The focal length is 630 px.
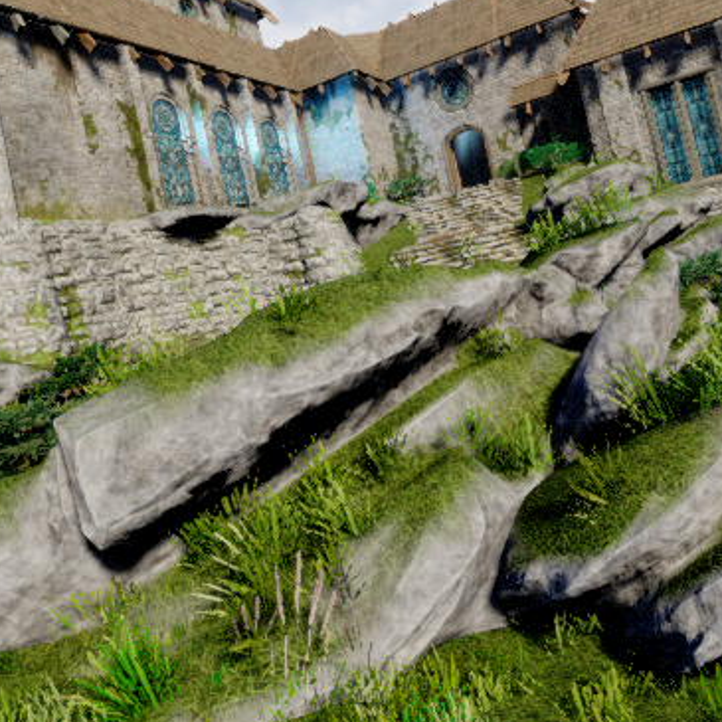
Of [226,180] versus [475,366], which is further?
[226,180]

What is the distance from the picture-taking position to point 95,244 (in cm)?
1701

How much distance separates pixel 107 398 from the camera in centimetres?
800

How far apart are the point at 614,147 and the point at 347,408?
1802cm

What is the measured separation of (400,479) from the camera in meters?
7.98

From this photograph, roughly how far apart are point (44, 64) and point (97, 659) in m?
16.0

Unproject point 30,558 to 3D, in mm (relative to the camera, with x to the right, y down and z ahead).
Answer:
(-3753, 2163, 7554)

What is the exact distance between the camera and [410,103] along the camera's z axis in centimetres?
2787

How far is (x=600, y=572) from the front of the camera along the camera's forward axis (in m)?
5.95

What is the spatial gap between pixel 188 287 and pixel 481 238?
30.5 ft

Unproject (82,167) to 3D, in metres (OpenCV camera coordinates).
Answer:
(-8.07, -5.65, 17.43)

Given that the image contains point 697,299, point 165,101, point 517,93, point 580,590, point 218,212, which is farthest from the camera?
point 517,93

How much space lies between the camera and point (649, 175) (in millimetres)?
17425

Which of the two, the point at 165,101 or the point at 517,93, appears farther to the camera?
the point at 517,93

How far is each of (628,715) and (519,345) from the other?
5.16 m

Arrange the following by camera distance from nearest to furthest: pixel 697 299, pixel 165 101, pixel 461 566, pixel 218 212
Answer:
pixel 461 566
pixel 697 299
pixel 218 212
pixel 165 101

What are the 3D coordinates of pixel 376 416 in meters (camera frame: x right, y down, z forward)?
(0.21, 0.70, 9.08)

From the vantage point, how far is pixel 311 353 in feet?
26.1

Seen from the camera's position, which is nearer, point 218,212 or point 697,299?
point 697,299

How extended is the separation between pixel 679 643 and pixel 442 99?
26.0m

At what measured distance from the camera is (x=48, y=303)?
1494 cm

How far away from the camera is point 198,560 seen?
7.86 meters

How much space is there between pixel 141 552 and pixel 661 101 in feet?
71.1
